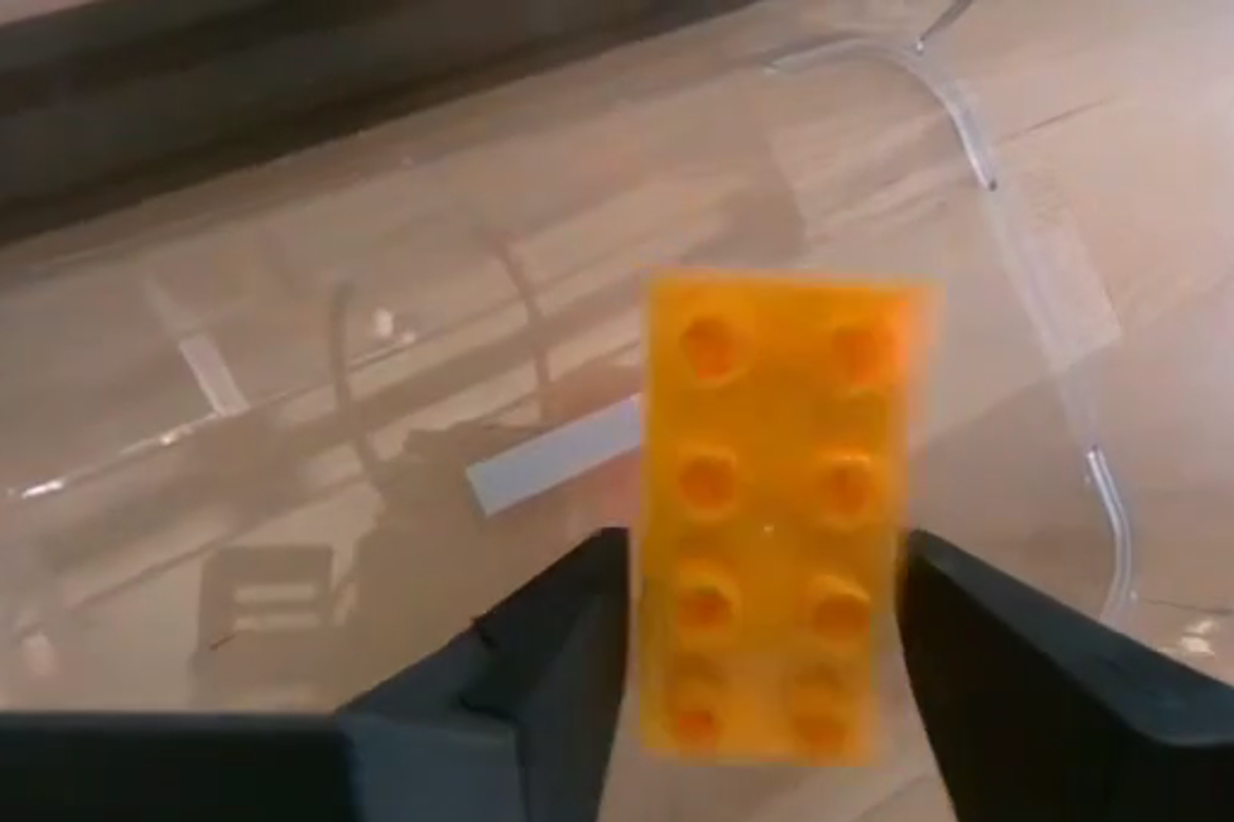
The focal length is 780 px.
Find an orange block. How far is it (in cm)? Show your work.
Position in the image: (775, 514)
Opposite edges: (763, 760), (792, 279)
Size in pixels = √((792 - 763)² + (760 - 279)²) = 482 px
Actual size ≈ 6.0 cm
Depth = focal length · actual size / size in pixels = 780 · 6.0 / 482 = 9.7 cm
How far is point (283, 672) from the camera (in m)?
0.124
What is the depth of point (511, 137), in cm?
14.0
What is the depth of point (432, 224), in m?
0.135
